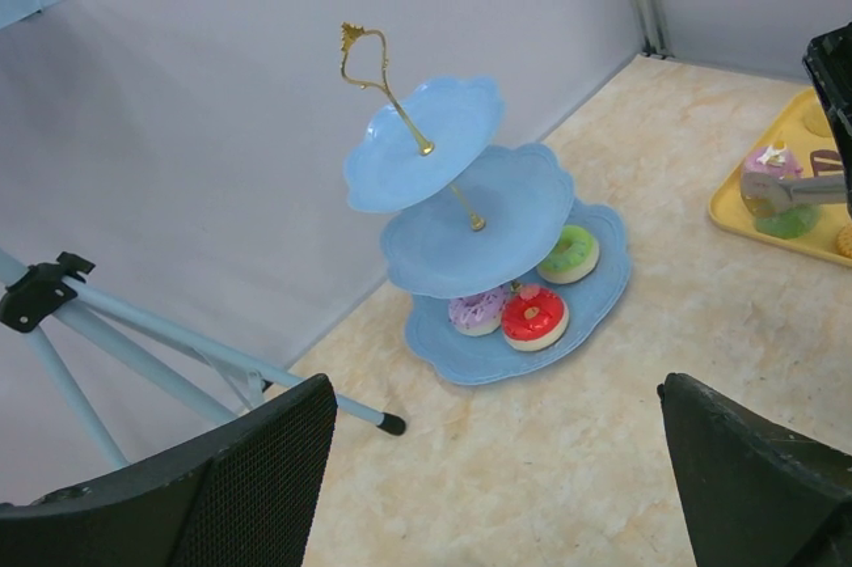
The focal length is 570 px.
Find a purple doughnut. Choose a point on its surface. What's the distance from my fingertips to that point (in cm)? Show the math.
Where the fingertips would meet: at (498, 388), depth ≈ 14.9 cm
Purple doughnut: at (471, 310), depth ≈ 59.2 cm
Ahead = object depth - fingertip depth = 59.2 - 14.9 = 44.3 cm
Right of the fingertips ≈ -2.8 cm
Down from the fingertips ≈ -2.3 cm
Straight-line distance = √(ahead² + right² + down²) = √(44.3² + (-2.8)² + (-2.3)²) = 44.4 cm
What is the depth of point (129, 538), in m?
0.066
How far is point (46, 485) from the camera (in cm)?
63.8
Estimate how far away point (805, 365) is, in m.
0.449
